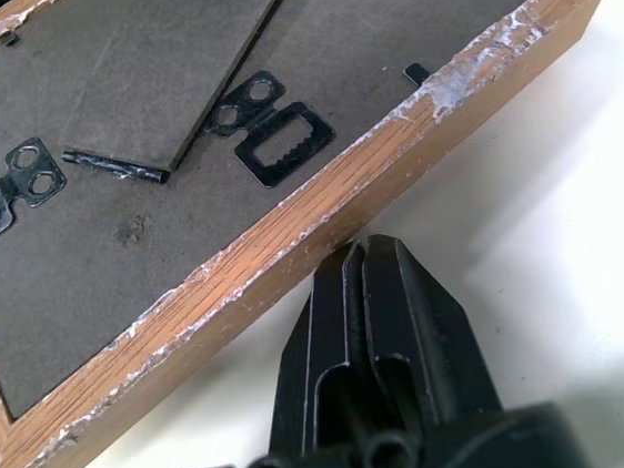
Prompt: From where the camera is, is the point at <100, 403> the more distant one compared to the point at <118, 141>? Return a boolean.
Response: False

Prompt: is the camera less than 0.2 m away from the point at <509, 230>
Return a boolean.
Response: True

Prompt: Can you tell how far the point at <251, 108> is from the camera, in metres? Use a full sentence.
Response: Relative to the camera, the point at <251, 108> sits at a depth of 0.102 m.

